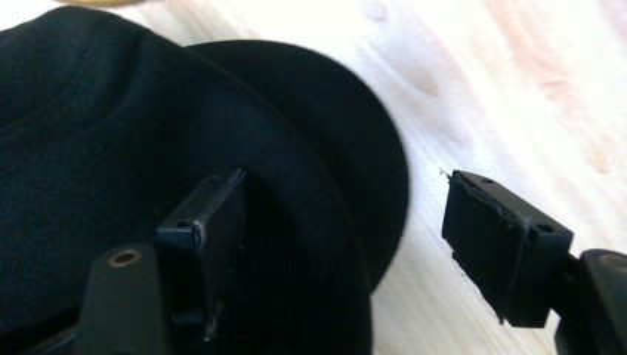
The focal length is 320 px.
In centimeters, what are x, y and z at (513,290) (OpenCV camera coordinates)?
(4.5, 2.6, 7.2)

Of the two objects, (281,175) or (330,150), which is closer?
(281,175)

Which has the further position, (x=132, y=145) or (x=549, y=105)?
(x=549, y=105)

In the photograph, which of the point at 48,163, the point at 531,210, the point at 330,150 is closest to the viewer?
the point at 531,210

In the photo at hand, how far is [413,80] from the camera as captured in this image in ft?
0.594

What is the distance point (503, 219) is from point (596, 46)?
0.617ft

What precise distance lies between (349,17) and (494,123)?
4.05 inches

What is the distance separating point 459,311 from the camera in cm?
18.9

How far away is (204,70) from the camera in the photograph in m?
0.124

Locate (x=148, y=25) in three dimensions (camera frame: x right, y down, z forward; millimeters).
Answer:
(-88, -81, 170)

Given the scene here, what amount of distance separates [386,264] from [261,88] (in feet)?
0.383

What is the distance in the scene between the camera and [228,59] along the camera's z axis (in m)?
0.167

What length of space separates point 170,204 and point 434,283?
0.493 feet

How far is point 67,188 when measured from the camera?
10.3 cm

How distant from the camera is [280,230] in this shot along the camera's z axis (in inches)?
4.98

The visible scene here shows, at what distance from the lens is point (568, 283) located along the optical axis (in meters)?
0.065

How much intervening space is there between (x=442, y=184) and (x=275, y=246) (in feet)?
0.360

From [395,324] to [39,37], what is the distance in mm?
213

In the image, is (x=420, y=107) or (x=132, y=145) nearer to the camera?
(x=132, y=145)

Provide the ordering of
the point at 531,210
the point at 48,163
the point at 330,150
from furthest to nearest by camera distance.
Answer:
the point at 330,150
the point at 48,163
the point at 531,210

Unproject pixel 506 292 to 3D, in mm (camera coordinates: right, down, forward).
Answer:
(45, 27, 74)

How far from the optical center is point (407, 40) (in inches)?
7.08

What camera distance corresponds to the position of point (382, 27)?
0.178 metres
